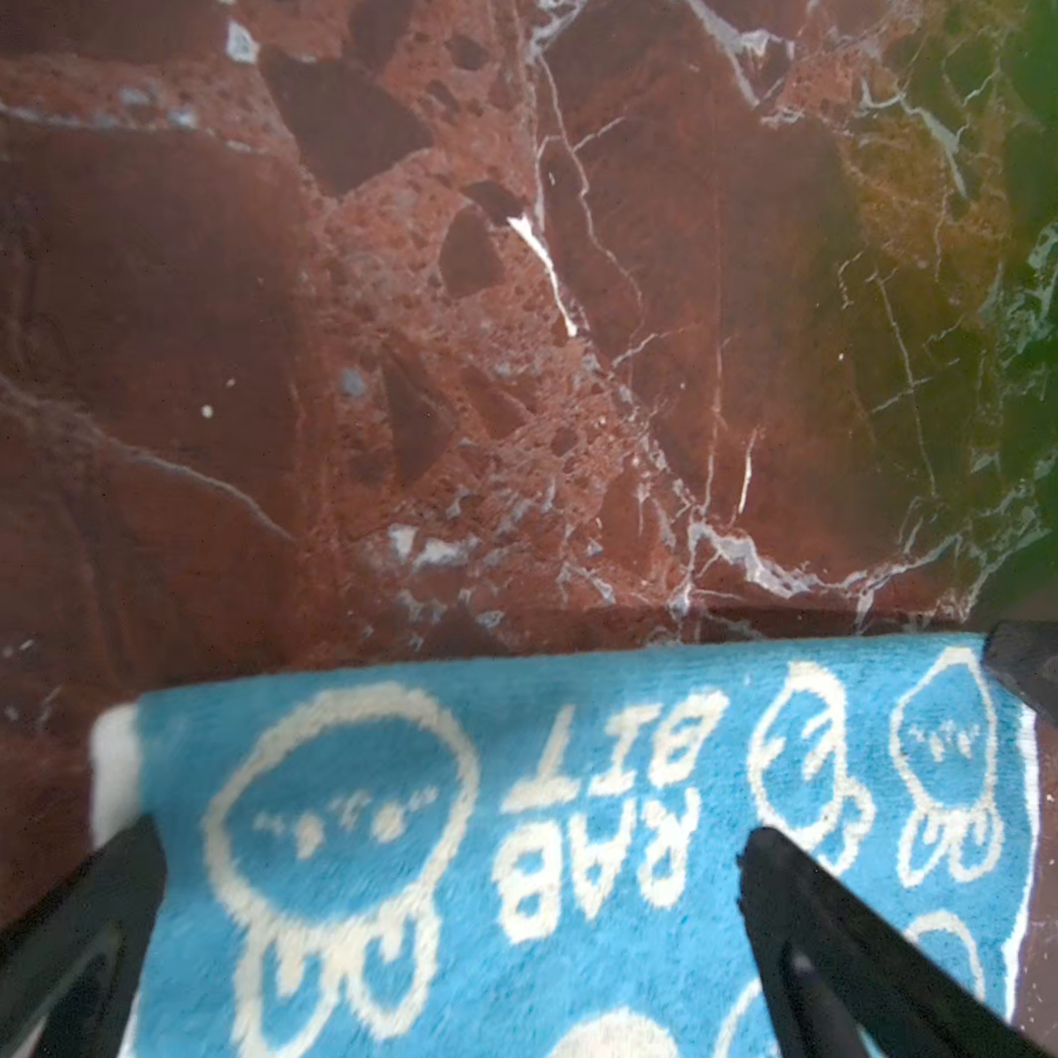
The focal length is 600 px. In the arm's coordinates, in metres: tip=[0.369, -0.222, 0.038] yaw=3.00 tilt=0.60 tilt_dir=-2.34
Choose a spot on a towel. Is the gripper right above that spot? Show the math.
Towel: at (452, 841)
Where the gripper would land: (397, 808)
Error right in the image ≈ 0.011 m
Error up in the image ≈ -0.007 m
Image right, in the arm's axes = (cos(yaw), sin(yaw)) = (cos(3.00), sin(3.00)) = (-0.990, 0.141)
Image up, in the arm's axes = (-sin(yaw), cos(yaw)) = (-0.141, -0.990)
Move = error right × image right + error up × image up = 0.011 × (-0.990, 0.141) + (-0.007) × (-0.141, -0.990) = (-0.010, 0.008) m
New position = tip + move = (0.369, -0.222) + (-0.010, 0.008) = (0.359, -0.214) m
Length of the move = √((-0.010)² + 0.008²) = 0.013 m
Lined up (within 0.02 m)? 0.013 < 0.02, so yes
